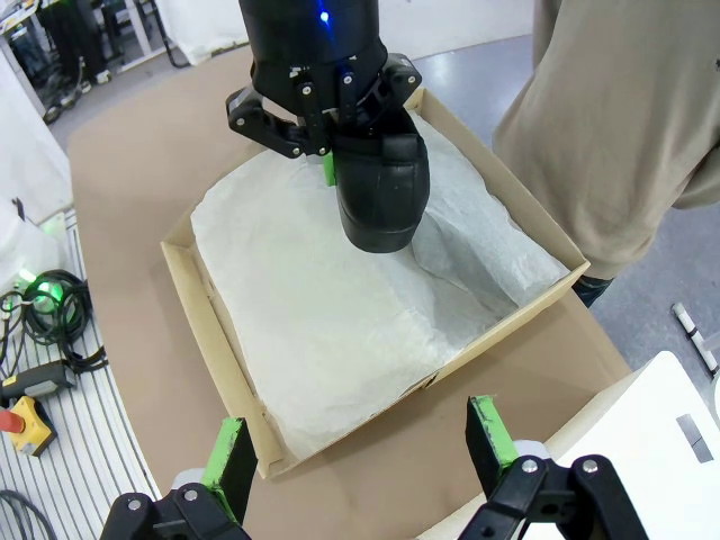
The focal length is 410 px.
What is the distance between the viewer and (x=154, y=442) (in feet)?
1.487

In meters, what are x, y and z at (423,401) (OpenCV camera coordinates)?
(0.077, 0.130, 0.435)

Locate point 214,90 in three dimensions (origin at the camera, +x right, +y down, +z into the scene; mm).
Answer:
(-278, -384, 727)

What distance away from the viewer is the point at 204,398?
0.470 meters

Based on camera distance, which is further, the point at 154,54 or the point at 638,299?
the point at 154,54

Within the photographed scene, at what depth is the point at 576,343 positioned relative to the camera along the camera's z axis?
0.439 m

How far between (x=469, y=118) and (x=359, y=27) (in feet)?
5.544

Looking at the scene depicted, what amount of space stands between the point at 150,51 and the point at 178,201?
225.7cm

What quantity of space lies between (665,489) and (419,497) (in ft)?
0.848

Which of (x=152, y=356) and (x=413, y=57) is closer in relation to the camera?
(x=152, y=356)

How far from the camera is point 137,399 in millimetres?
481

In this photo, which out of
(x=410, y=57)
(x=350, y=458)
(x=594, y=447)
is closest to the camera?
(x=594, y=447)

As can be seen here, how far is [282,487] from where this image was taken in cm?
41.2

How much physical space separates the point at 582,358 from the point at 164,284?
0.564m

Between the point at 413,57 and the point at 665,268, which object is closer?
the point at 665,268

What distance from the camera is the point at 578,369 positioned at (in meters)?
0.425

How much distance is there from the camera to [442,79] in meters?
1.817

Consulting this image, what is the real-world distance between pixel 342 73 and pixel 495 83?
190.8 centimetres

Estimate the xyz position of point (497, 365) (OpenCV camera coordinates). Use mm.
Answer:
(163, 93, 441)

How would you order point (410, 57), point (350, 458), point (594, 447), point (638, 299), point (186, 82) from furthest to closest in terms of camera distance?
point (410, 57) > point (638, 299) > point (186, 82) > point (350, 458) > point (594, 447)

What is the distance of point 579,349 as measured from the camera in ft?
1.428

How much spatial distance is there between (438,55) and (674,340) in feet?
5.713

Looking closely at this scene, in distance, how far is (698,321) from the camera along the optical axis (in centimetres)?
111.0
